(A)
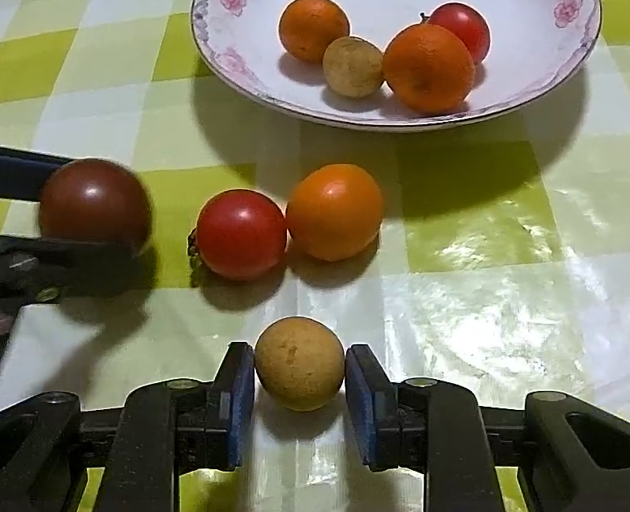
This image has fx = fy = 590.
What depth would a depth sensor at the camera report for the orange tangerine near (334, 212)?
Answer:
18.5 centimeters
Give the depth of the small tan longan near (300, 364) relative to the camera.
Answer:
13.6 centimeters
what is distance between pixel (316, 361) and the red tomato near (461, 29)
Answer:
14.8 centimeters
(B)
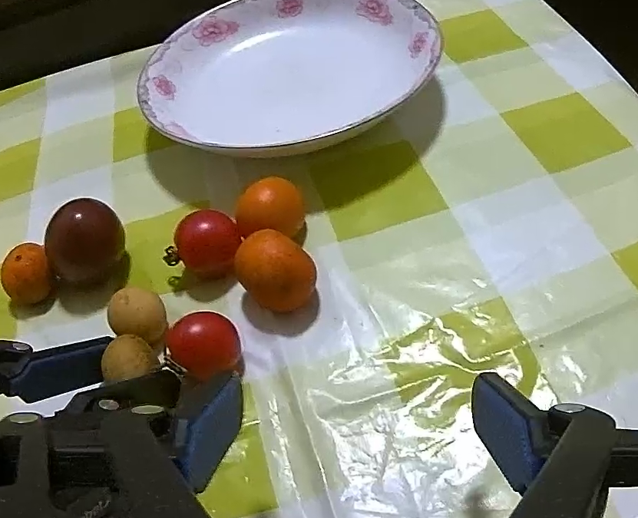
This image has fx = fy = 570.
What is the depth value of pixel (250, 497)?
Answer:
18.9 centimeters
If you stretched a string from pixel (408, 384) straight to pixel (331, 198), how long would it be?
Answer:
10.8 centimeters
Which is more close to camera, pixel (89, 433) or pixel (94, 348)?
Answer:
Pixel (89, 433)
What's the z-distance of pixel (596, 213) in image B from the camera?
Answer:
24.3 centimeters
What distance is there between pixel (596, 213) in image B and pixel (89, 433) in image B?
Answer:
23.5 centimeters
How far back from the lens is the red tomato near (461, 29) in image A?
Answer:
21.3 centimeters
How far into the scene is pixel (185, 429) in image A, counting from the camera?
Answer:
9.4 centimeters
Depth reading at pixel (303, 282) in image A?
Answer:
19.7 centimeters
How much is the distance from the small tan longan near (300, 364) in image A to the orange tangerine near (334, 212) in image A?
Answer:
6.4 centimeters
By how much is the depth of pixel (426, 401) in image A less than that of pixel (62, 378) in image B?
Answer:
10.3 centimeters
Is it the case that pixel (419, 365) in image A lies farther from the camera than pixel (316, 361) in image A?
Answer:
Yes
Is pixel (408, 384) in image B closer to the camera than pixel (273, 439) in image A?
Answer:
No
